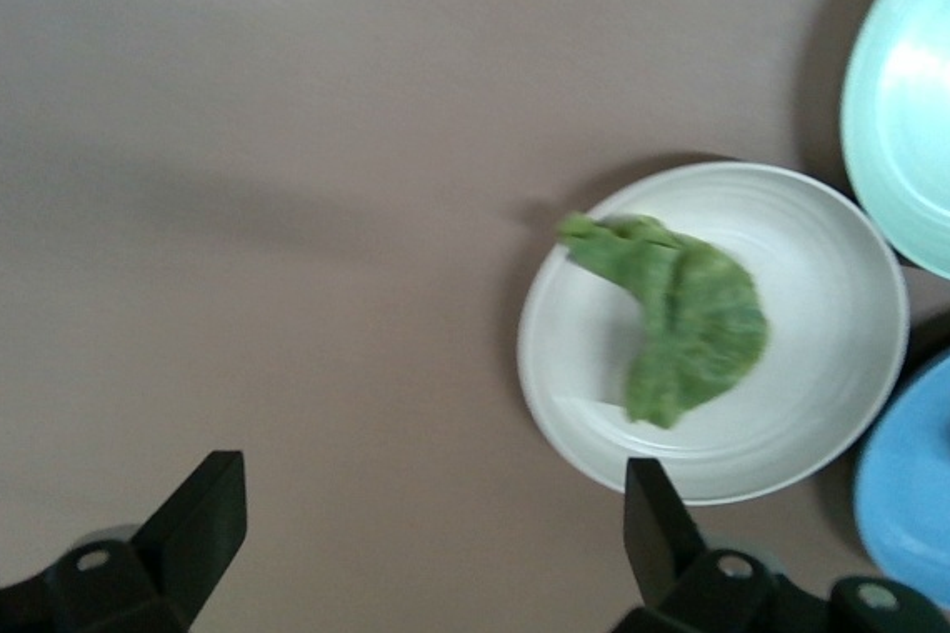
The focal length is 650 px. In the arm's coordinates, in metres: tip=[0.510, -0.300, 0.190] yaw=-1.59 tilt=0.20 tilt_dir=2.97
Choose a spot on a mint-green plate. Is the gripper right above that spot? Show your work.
Mint-green plate: at (925, 77)
Where the gripper would land: (468, 260)
Offset right in the image ≈ 0.219 m
Offset up in the image ≈ 0.093 m
Image right, in the arm's axes = (cos(yaw), sin(yaw)) = (cos(-1.59), sin(-1.59)) = (-0.019, -1.000)
Image up, in the arm's axes = (-sin(yaw), cos(yaw)) = (1.000, -0.019)
Move = offset right * image right + offset up * image up = 0.219 * (-0.019, -1.000) + 0.093 * (1.000, -0.019) = (0.089, -0.221) m
Target = tip + move = (0.510, -0.300) + (0.089, -0.221) = (0.599, -0.521) m
Distance to move = sqrt(0.089^2 + (-0.221)^2) = 0.238 m
Lined up (within 0.02 m)? 0.238 >= 0.02, so no
